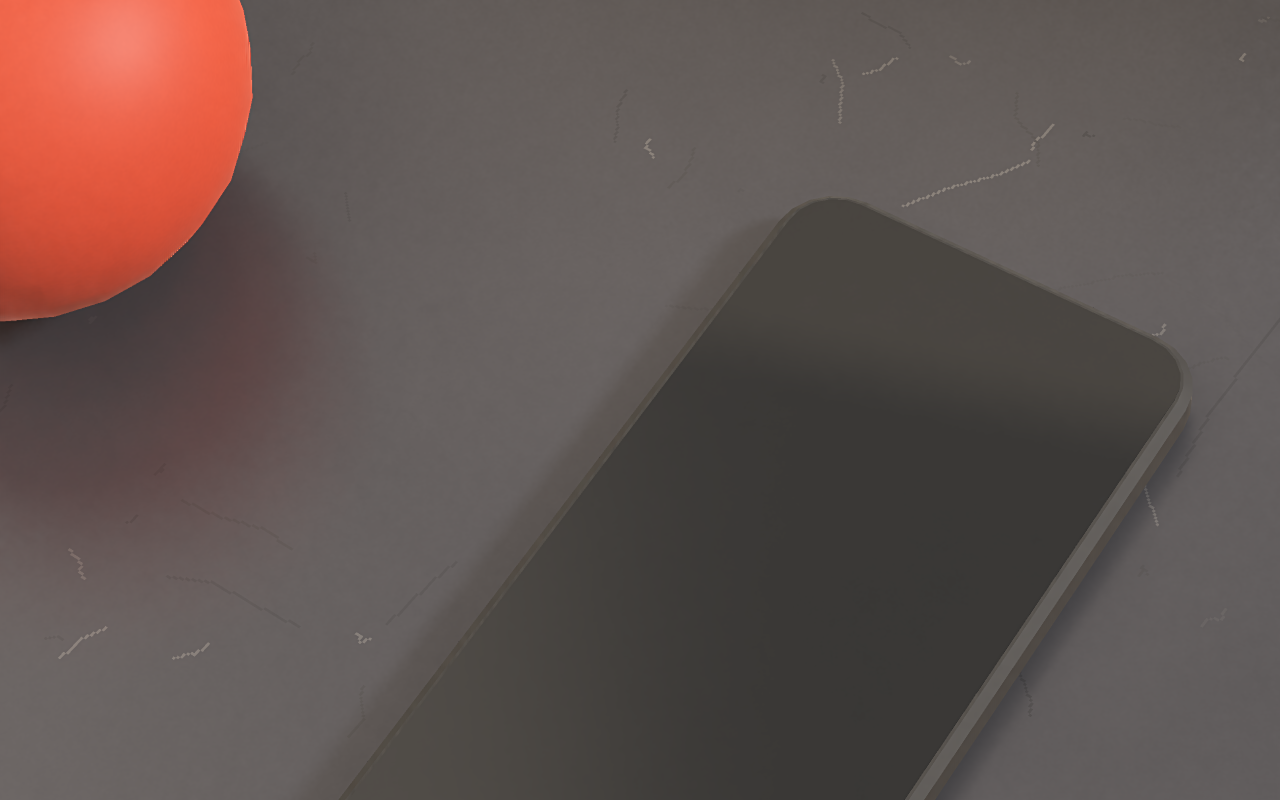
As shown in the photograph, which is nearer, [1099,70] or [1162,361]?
[1162,361]

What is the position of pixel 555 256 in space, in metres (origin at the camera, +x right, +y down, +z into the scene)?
(-0.014, -0.023, 0.671)

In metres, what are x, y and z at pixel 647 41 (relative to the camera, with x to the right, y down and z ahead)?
(0.001, -0.061, 0.697)

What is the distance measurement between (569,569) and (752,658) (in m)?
0.032

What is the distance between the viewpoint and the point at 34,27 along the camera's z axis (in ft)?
2.020

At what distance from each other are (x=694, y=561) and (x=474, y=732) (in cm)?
4.4

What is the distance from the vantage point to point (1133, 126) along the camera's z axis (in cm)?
68.1

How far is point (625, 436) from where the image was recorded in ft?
2.099

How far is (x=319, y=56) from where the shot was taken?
698 mm

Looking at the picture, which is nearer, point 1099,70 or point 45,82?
point 45,82

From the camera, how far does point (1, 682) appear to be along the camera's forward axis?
0.628 metres

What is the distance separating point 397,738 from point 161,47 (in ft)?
0.364

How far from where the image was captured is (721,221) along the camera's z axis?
0.674 meters

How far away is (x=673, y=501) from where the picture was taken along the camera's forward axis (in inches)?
24.90

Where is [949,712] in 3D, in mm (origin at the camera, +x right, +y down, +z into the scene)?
(46, 46, 608)

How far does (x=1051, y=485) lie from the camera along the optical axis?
0.631 meters

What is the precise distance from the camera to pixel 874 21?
69.7cm

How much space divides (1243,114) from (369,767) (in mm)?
188

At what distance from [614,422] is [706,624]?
0.046 meters

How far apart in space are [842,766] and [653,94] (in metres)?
0.138

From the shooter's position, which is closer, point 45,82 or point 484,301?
point 45,82
